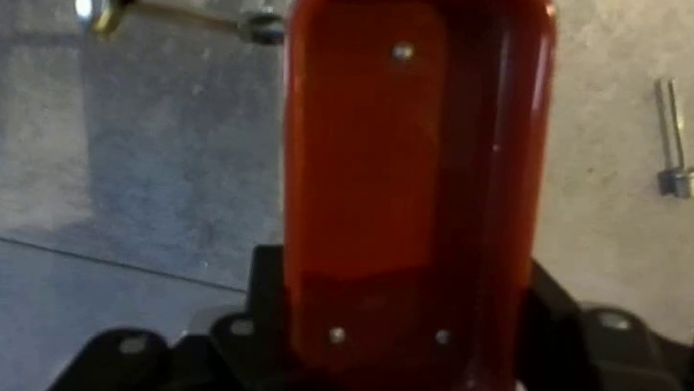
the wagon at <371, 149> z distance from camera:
154 millimeters
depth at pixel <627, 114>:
235 millimeters
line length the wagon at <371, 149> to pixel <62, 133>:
104 millimeters
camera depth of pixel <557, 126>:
232 millimeters
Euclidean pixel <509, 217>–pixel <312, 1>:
62 millimeters
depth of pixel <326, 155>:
152 millimeters
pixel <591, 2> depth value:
223 millimeters
